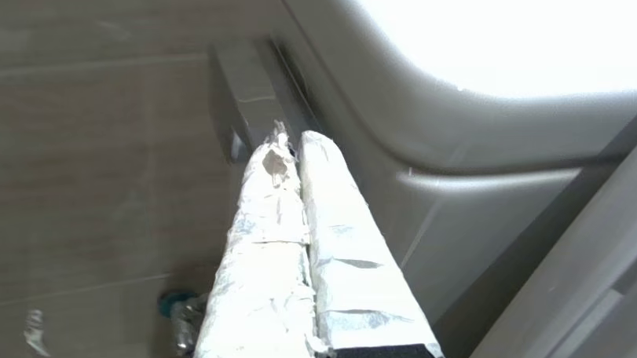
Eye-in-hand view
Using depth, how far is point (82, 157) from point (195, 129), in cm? 10.5
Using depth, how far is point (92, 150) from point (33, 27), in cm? 12.9
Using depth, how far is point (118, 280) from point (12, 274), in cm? 12.1
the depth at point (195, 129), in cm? 46.2
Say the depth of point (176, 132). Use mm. 454
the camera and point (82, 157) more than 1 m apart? nope
